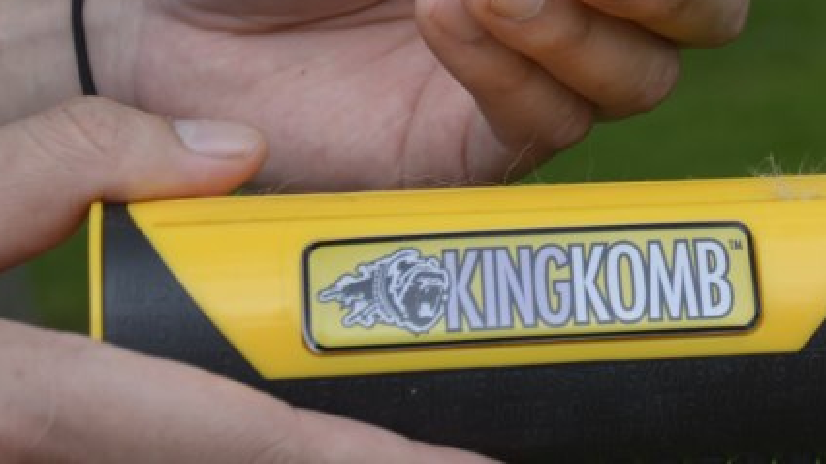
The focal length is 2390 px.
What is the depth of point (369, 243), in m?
0.410
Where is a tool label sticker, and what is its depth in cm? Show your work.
Position in the image: (528, 286)
Endpoints: (307, 298), (753, 274)
Span in pixels = sqrt((753 - 307)^2 + (298 - 274)^2) = 447 px
Physical span: about 7.6 cm
Distance = focal length * physical span / span in pixels = 2390 * 7.6 / 447 = 40.6 cm
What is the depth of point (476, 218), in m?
0.414
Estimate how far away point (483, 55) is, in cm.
46.6
